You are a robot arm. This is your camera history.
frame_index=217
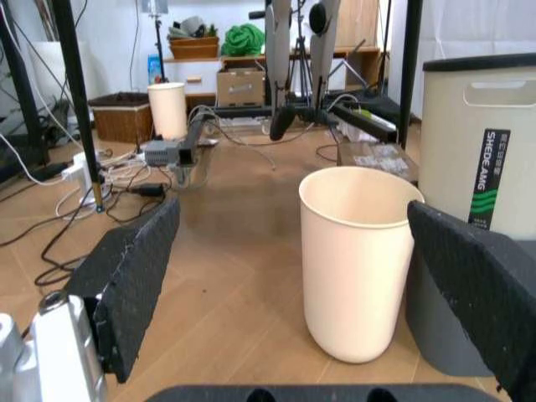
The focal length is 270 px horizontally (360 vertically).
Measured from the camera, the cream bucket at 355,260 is 45.1 centimetres away.
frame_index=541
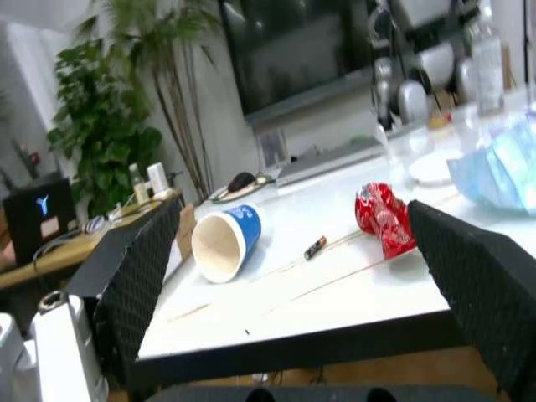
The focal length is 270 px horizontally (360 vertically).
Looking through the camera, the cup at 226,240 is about 44.0 centimetres away.
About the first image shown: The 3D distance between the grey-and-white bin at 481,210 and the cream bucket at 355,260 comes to 19.8 centimetres.
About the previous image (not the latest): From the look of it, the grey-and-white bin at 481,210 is 41.6 centimetres from the camera.
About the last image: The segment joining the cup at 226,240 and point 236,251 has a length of 2.3 centimetres.
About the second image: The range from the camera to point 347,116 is 249.6 centimetres.
